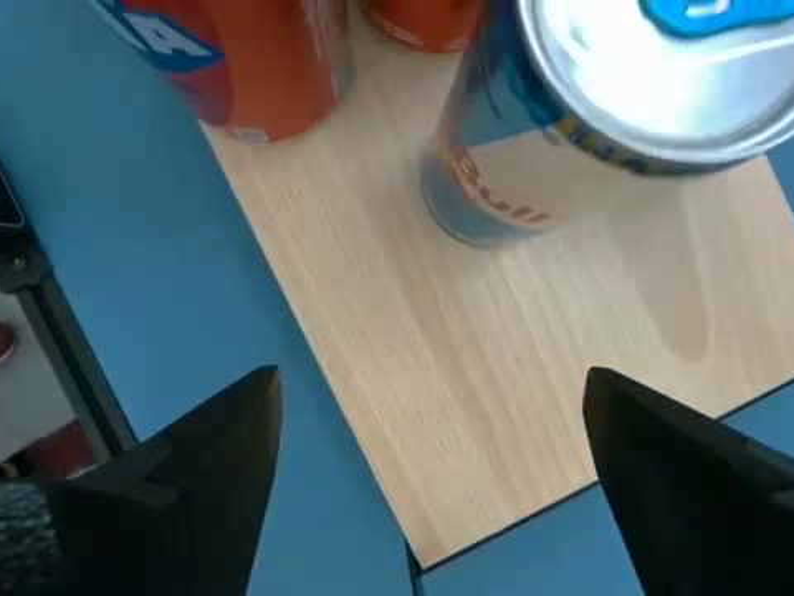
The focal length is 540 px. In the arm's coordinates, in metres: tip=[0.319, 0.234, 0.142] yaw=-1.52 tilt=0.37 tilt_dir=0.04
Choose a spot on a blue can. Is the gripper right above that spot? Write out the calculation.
Blue can: at (632, 83)
Spot straight below the gripper: (418, 350)
Gap right in the image: about 0.024 m
Gap up in the image: about 0.049 m
Image right, in the arm's axes = (cos(yaw), sin(yaw)) = (cos(-1.52), sin(-1.52)) = (0.051, -0.999)
Image up, in the arm's axes = (-sin(yaw), cos(yaw)) = (0.999, 0.051)
Move = gap right * image right + gap up * image up = 0.024 * (0.051, -0.999) + 0.049 * (0.999, 0.051) = (0.050, -0.021) m
Goal = tip + move = (0.319, 0.234) + (0.050, -0.021) = (0.369, 0.213) m
Length of the move = sqrt(0.050^2 + (-0.021)^2) = 0.054 m
Lined up (within 0.02 m)? 0.054 >= 0.02, so no
